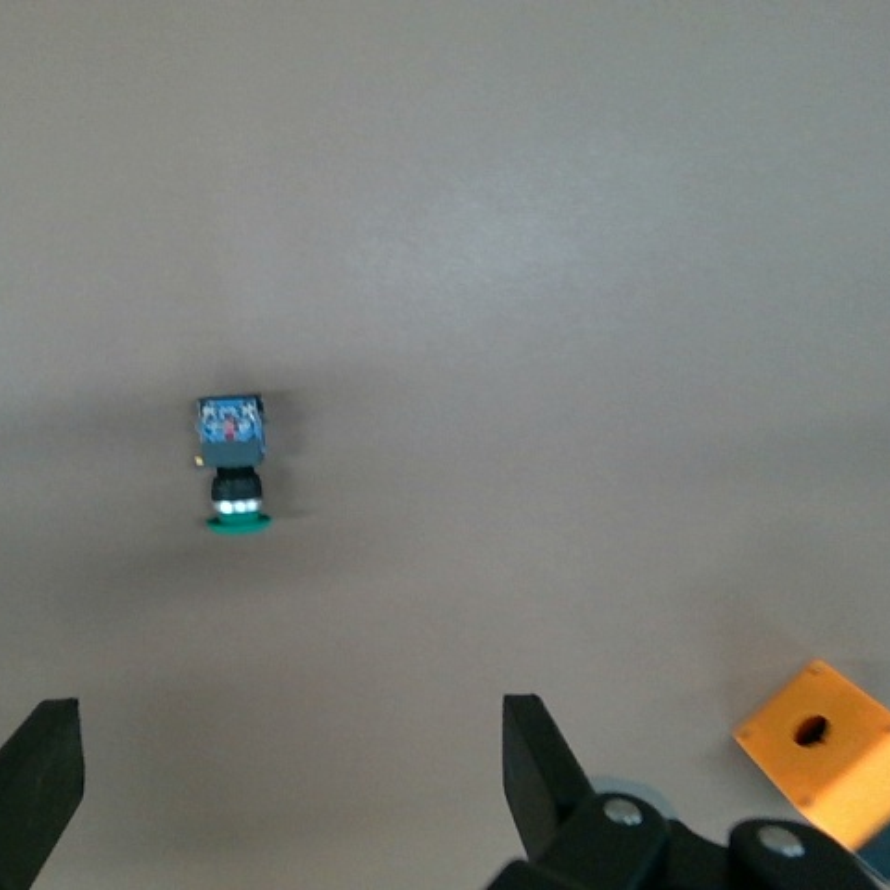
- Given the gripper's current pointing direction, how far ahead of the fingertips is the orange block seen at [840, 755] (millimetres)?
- ~203 mm
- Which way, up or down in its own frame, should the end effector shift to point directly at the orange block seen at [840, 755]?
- down
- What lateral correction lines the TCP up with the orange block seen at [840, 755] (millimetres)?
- right: 283 mm
